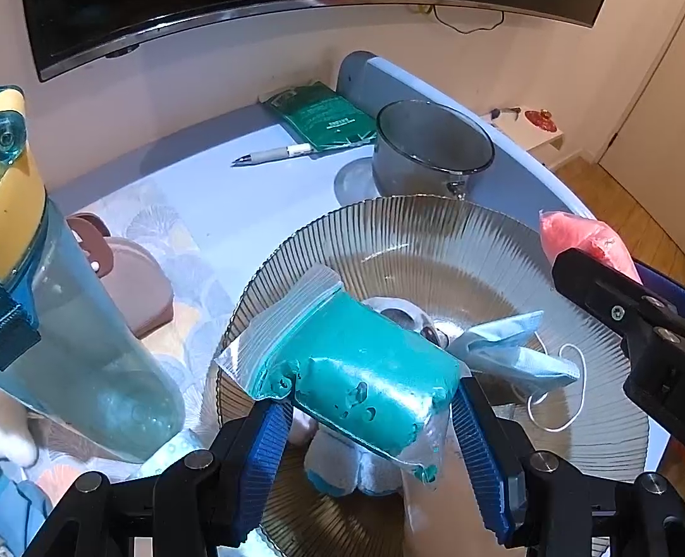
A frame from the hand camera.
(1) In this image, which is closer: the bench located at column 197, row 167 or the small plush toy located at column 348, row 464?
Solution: the small plush toy
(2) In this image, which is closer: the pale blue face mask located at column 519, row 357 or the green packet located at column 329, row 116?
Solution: the pale blue face mask
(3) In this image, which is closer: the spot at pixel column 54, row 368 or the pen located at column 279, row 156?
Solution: the spot at pixel column 54, row 368
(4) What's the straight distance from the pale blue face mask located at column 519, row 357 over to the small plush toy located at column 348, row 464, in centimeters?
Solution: about 11.2 cm
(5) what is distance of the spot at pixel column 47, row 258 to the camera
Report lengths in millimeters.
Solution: about 87 mm
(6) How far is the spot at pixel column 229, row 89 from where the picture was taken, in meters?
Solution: about 0.388 m
